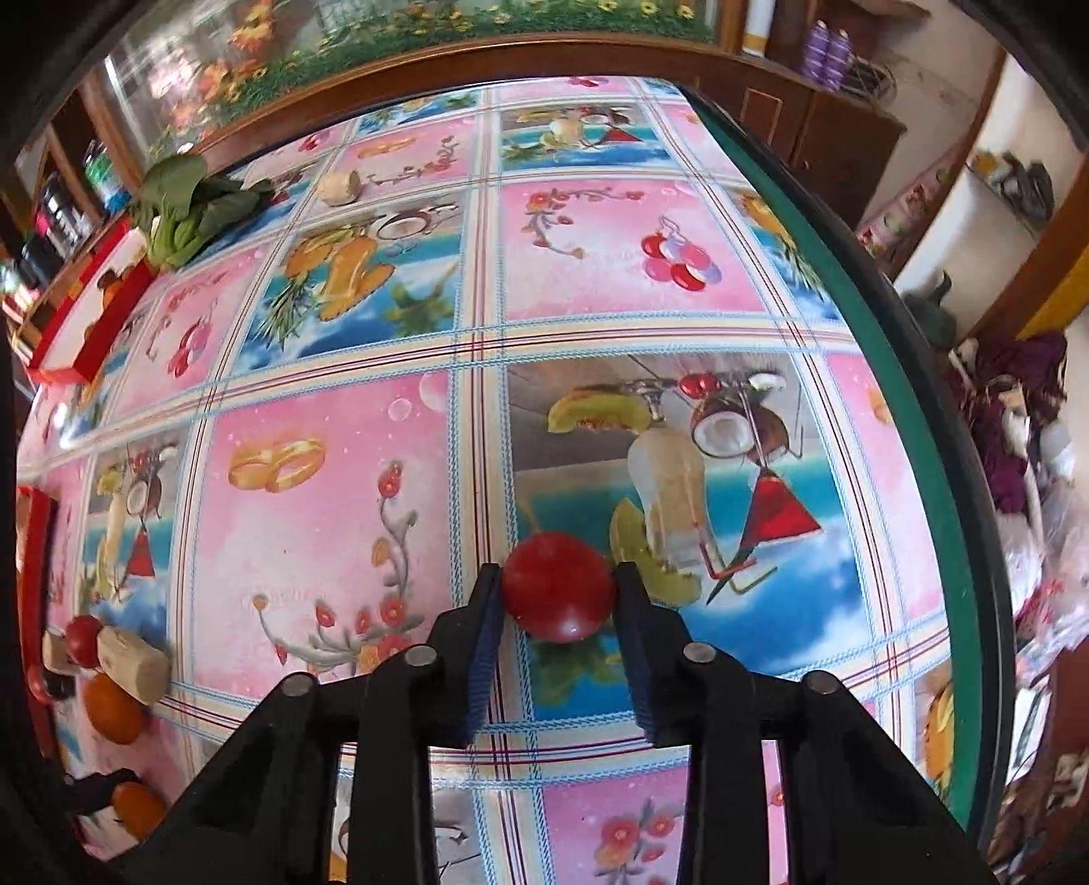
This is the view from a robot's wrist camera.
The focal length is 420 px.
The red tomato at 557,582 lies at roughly 0.105m from the camera.
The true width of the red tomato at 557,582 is 0.032m.
